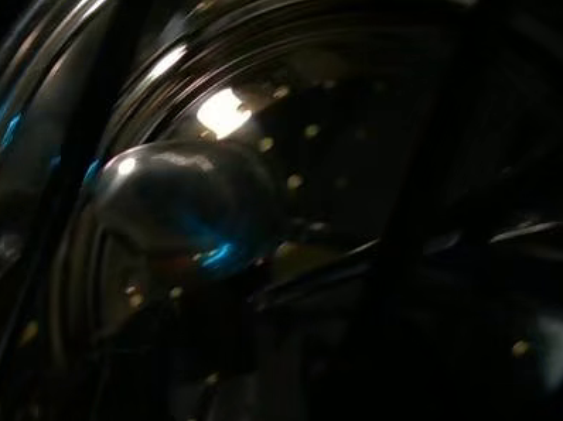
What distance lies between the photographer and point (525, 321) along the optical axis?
113 millimetres

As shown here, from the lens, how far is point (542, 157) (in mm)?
81

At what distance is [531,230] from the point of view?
8.1 cm

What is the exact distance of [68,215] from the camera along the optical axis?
0.140 meters

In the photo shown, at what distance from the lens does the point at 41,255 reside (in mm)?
138

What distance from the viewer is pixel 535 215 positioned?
8.0 centimetres
